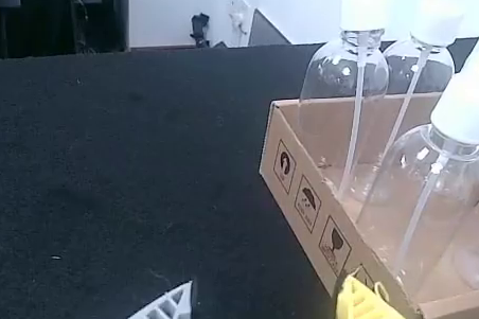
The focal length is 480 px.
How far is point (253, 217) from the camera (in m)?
0.28
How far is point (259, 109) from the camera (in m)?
0.36
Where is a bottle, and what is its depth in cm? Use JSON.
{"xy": [348, 69], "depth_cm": 24.2}
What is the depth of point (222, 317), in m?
0.23
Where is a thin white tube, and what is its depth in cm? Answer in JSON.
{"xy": [348, 175], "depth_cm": 28.0}
